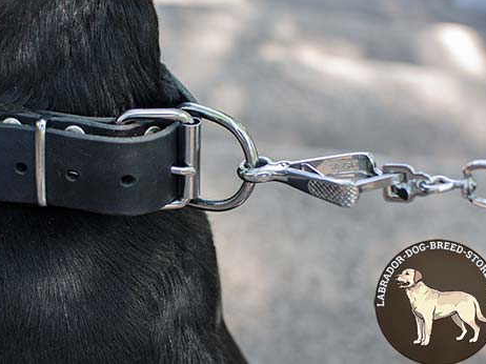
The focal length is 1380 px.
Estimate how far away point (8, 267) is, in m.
0.602
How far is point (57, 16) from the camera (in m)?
0.598
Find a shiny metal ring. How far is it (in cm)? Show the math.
Location: (244, 146)
Endpoints: (220, 112), (235, 207)
Apparent size = sqrt((235 - 220)^2 + (207 - 112)^2) = 96 px
Real size ≈ 4.4 cm
Depth = focal length * real size / apparent size = 1380 * 4.4 / 96 = 63.3 cm
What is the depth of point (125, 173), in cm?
60.4
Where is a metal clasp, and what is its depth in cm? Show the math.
Location: (324, 176)
Endpoints: (238, 172), (398, 178)
Apparent size = sqrt((398 - 238)^2 + (178 - 172)^2) = 160 px
Real size ≈ 7.3 cm
Depth = focal length * real size / apparent size = 1380 * 7.3 / 160 = 63.0 cm
